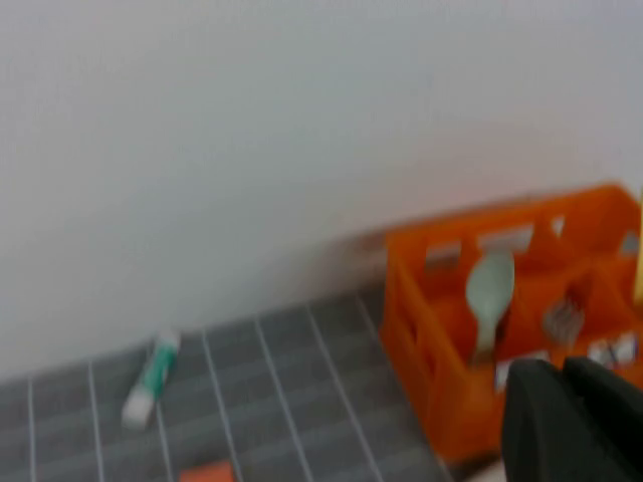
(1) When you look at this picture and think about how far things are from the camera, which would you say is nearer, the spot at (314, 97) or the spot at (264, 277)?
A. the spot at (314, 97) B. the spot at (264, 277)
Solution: A
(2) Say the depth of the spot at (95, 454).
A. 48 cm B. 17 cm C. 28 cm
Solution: A
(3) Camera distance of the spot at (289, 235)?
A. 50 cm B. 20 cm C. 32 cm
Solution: A
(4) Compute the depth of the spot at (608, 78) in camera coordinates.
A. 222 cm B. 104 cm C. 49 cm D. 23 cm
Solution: C
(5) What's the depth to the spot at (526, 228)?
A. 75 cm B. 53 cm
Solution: B
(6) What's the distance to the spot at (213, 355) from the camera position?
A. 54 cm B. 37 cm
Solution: A
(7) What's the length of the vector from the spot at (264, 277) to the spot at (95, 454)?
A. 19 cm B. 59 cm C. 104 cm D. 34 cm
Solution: A
